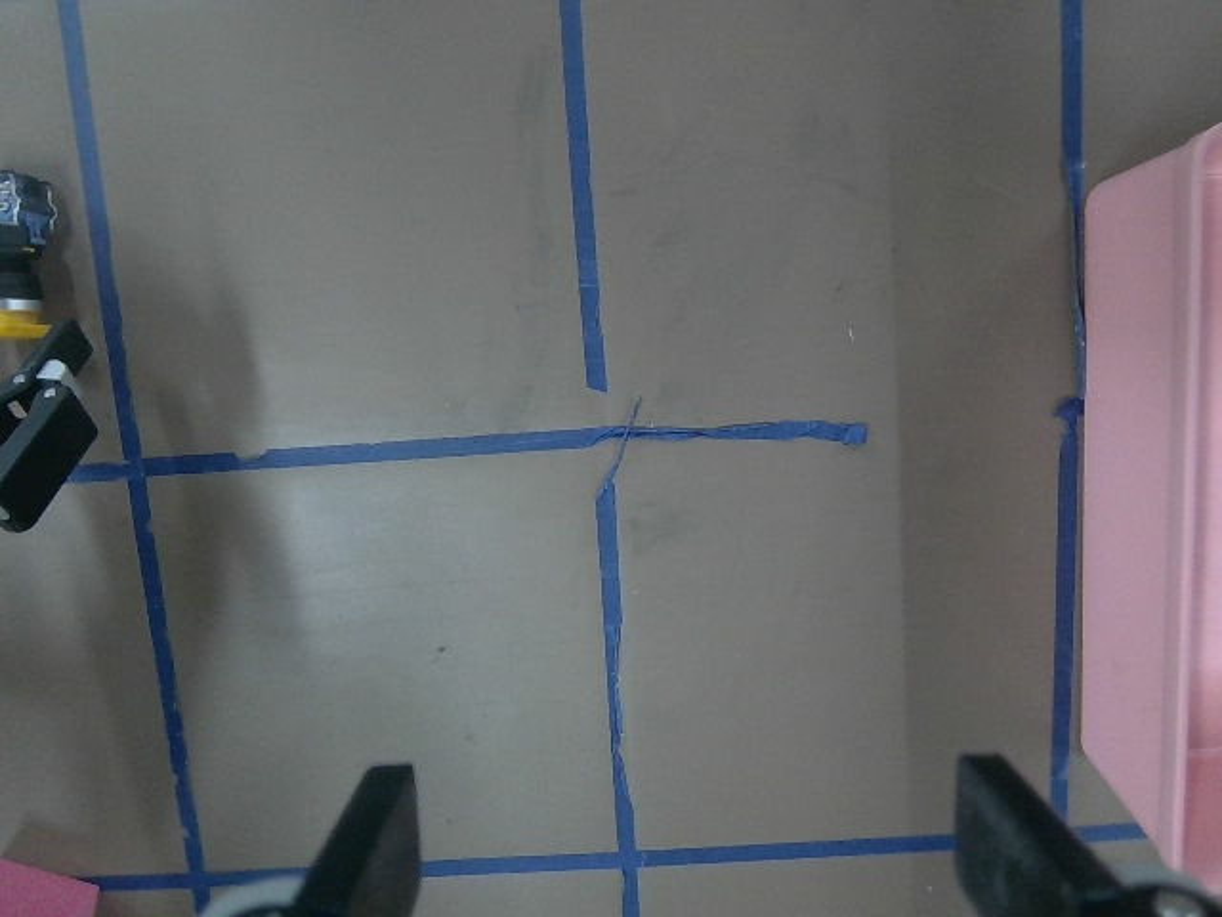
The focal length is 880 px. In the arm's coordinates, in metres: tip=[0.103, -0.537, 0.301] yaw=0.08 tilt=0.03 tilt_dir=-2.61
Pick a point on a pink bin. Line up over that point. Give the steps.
Pink bin: at (1152, 495)
Where the gripper would land: (657, 508)
Gap right in the image: about 0.213 m
Gap up in the image: about 0.016 m
Image right, in the arm's axes = (cos(yaw), sin(yaw)) = (cos(0.08), sin(0.08)) = (0.997, 0.080)
Image up, in the arm's axes = (-sin(yaw), cos(yaw)) = (-0.080, 0.997)
Move = gap right * image right + gap up * image up = 0.213 * (0.997, 0.080) + 0.016 * (-0.080, 0.997) = (0.211, 0.033) m
New position = tip + move = (0.103, -0.537) + (0.211, 0.033) = (0.314, -0.504) m
Length of the move = sqrt(0.211^2 + 0.033^2) = 0.214 m
Already lined up (within 0.02 m)? 0.214 >= 0.02, so no
